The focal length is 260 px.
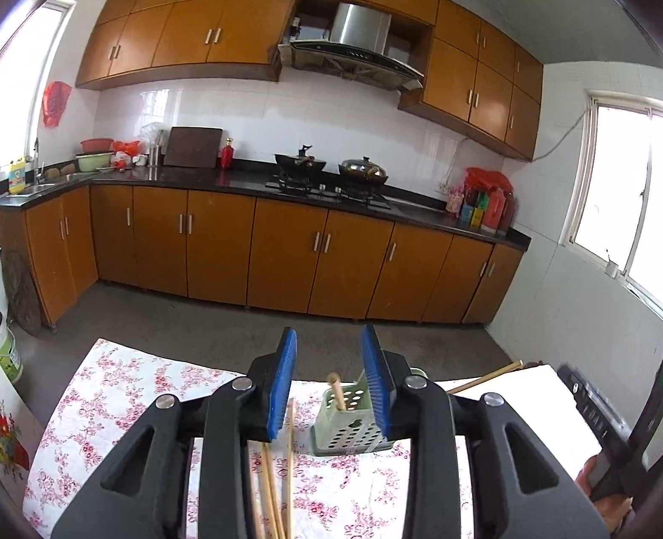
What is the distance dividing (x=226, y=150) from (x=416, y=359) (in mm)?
1838

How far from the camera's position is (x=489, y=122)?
54.17 inches

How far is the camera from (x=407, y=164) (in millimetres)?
1825

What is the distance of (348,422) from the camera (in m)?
0.26

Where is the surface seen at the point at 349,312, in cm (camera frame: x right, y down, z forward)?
(11.5, 27.3, 165.0)

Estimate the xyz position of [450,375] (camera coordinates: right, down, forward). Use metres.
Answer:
(0.735, 0.649, 1.393)

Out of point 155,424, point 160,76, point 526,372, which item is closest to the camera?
point 155,424

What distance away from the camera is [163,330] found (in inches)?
47.76

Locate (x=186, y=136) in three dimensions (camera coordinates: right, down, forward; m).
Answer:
(-1.018, -0.933, 1.458)

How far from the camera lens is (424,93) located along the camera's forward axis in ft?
4.17

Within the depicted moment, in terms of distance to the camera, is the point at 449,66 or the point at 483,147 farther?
the point at 483,147

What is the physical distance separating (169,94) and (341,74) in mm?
1280

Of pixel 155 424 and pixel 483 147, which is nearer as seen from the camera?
pixel 155 424

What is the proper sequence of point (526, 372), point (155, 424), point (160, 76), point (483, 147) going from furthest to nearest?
point (483, 147) > point (160, 76) > point (526, 372) > point (155, 424)

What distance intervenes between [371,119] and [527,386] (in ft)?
5.97

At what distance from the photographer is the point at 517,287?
5.470ft

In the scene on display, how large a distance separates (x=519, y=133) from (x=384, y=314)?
5.777 feet

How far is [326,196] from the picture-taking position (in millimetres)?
1395

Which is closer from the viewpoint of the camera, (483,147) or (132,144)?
(132,144)

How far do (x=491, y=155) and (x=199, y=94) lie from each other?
244.3 centimetres

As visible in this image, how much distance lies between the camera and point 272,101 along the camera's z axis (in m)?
1.51

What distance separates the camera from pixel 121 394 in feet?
0.92

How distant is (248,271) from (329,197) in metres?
0.61
